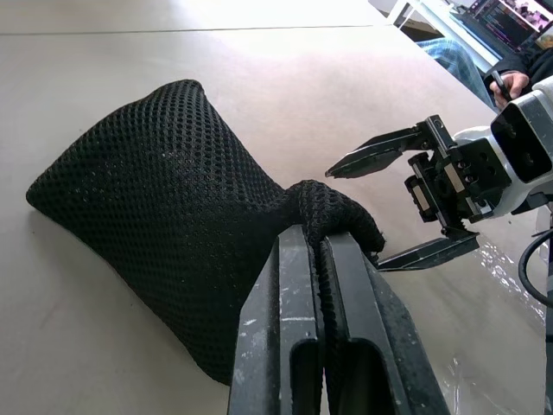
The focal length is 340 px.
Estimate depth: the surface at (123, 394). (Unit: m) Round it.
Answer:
From where the picture was taken, the surface at (123, 394) is about 0.12 m away.
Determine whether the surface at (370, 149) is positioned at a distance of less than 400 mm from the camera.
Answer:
Yes.
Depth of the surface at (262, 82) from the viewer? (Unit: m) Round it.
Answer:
In this image, the depth of the surface at (262, 82) is roughly 0.30 m.
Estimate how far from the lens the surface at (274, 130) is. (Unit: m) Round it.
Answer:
The surface at (274, 130) lies at roughly 0.27 m from the camera.
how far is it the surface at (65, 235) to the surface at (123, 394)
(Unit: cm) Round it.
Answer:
The straight-line distance between the surface at (65, 235) and the surface at (123, 394) is 7 cm.
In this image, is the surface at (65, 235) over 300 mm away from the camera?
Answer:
No.
